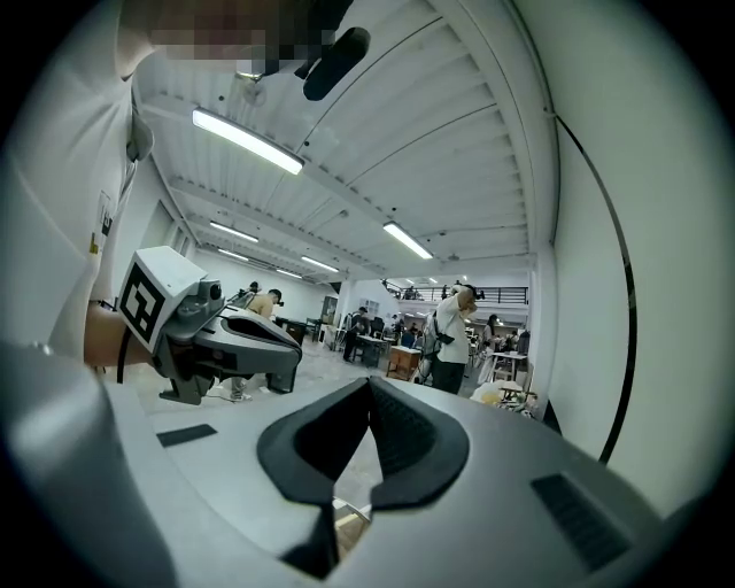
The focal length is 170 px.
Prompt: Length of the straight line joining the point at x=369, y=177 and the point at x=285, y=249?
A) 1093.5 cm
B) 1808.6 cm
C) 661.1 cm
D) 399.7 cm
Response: D)

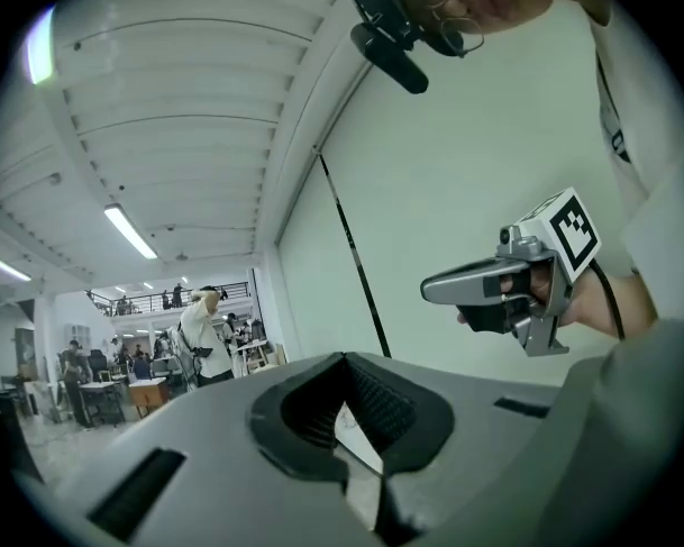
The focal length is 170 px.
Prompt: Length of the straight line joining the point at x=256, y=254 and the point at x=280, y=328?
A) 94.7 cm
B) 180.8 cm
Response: B)

